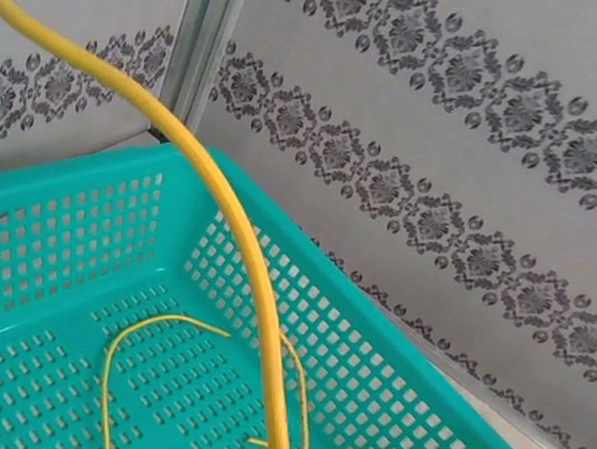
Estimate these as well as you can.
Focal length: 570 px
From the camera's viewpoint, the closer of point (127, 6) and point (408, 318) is point (127, 6).
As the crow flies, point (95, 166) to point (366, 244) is 12.6 inches.
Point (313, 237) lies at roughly 25.1 inches from the camera.
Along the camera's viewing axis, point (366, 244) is 24.0 inches out.
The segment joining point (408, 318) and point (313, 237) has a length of 5.4 inches.
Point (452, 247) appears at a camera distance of 22.3 inches.
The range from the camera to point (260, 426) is 15.6 inches.
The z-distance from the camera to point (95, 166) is 14.6 inches.
